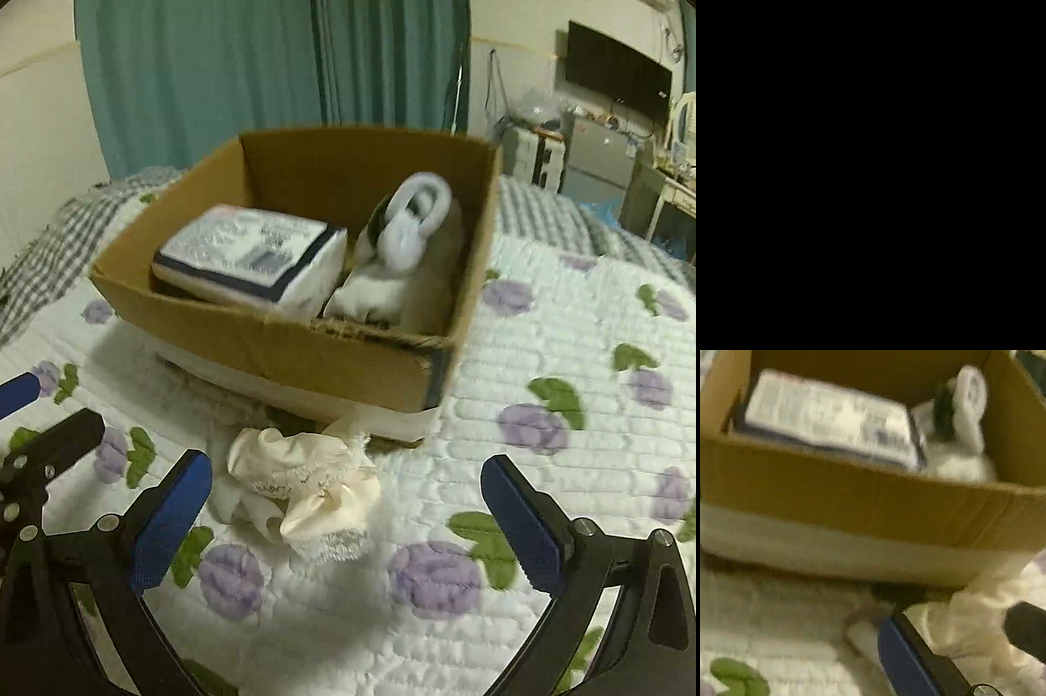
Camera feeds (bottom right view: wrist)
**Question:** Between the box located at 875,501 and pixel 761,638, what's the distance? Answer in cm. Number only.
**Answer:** 9.8

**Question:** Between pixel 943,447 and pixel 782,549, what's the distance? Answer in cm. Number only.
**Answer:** 14.0

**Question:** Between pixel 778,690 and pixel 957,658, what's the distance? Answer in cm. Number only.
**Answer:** 9.3

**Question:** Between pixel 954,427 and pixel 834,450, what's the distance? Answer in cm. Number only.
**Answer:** 10.9

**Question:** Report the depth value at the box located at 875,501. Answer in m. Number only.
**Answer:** 0.155

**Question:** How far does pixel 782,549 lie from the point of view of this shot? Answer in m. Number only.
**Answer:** 0.180

